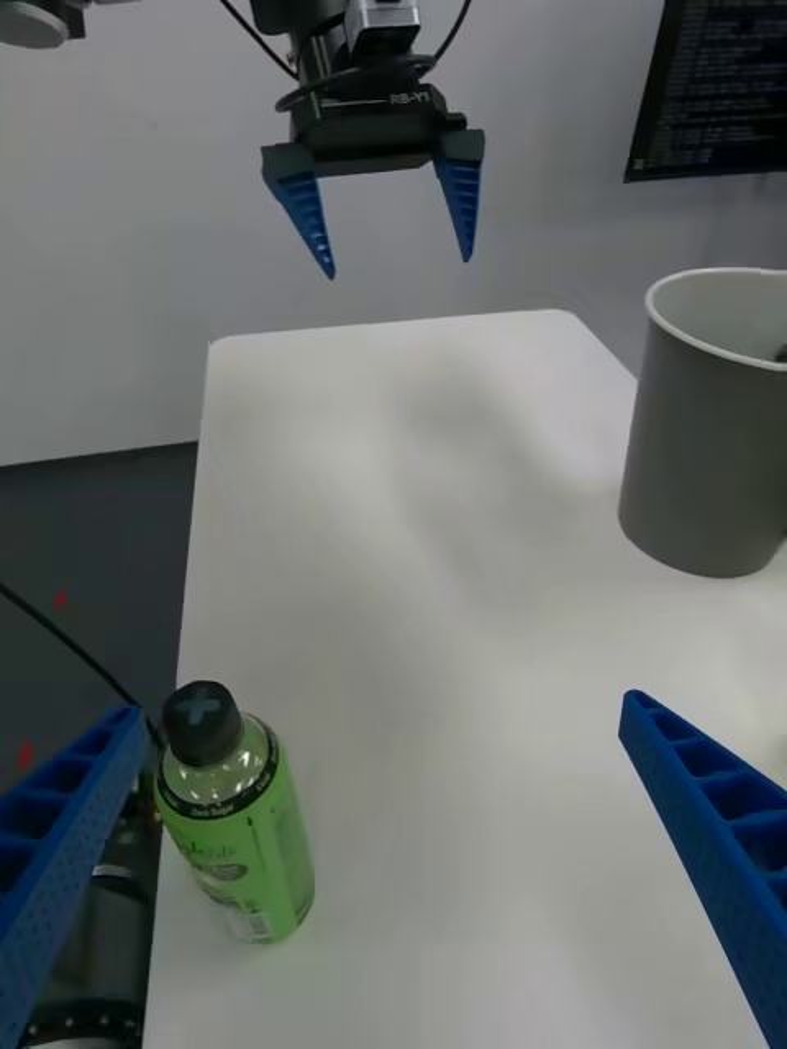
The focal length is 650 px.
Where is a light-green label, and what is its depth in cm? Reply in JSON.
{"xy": [238, 828], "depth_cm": 28.3}
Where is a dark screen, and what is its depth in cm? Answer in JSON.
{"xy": [723, 81], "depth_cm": 135.9}
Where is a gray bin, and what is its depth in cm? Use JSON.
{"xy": [705, 426], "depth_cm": 51.2}
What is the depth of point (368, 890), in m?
0.402
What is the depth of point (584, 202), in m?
1.809
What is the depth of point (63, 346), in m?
1.748
